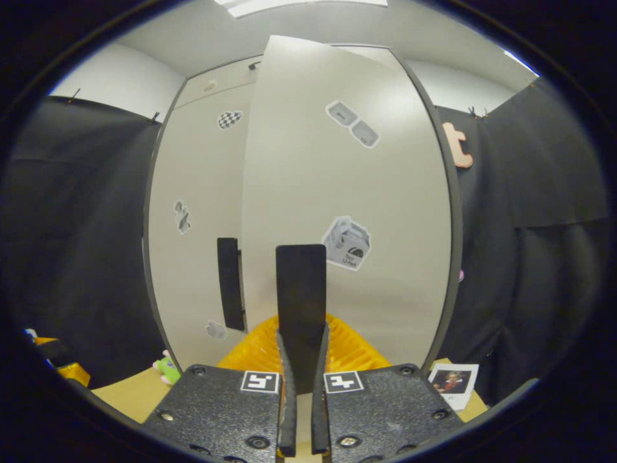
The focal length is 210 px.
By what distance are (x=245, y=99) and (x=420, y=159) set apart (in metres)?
0.319

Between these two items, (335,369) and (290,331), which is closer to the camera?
(335,369)

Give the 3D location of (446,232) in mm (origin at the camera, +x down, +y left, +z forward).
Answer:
(0, -163, 204)

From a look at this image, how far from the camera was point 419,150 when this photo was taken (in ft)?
0.661

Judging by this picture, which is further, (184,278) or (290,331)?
(184,278)

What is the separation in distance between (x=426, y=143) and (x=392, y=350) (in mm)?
295

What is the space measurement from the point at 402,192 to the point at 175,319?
0.459m

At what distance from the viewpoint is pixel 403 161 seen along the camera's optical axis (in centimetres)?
20.1

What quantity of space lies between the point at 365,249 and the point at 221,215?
8.49 inches

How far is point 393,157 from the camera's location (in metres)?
0.201

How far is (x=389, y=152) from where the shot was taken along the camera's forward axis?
0.658ft

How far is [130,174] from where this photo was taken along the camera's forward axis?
699 millimetres

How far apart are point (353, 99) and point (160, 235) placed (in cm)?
39.7

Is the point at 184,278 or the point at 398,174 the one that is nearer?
the point at 398,174

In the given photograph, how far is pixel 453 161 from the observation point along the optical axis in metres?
0.223

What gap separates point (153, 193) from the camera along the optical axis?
12.28 inches

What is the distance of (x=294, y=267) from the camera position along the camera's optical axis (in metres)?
0.118

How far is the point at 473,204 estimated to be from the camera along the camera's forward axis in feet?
2.241

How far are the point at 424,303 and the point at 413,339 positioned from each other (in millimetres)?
62

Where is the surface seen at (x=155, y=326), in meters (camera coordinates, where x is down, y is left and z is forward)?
(0.575, 0.821, 0.762)

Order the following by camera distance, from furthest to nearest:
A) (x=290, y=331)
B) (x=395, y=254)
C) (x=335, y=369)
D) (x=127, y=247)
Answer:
(x=127, y=247) > (x=395, y=254) > (x=290, y=331) > (x=335, y=369)

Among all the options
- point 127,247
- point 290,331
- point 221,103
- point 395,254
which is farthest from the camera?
point 127,247

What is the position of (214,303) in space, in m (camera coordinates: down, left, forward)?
(0.134, 0.154, 0.297)
